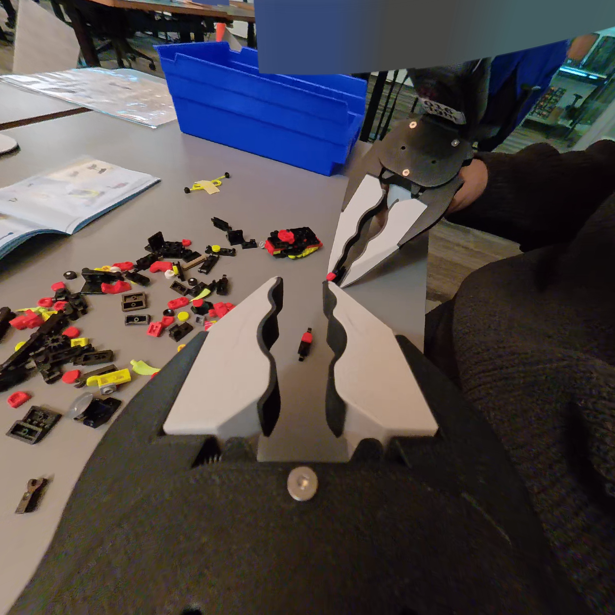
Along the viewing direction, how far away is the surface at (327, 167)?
16.2 inches
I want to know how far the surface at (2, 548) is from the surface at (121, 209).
10.9 inches
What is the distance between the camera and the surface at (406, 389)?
2.9 inches
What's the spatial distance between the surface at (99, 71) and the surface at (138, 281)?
26.7 inches
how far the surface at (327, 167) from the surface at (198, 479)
17.6 inches
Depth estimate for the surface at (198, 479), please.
2.0 inches
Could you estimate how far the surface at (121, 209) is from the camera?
11.0 inches
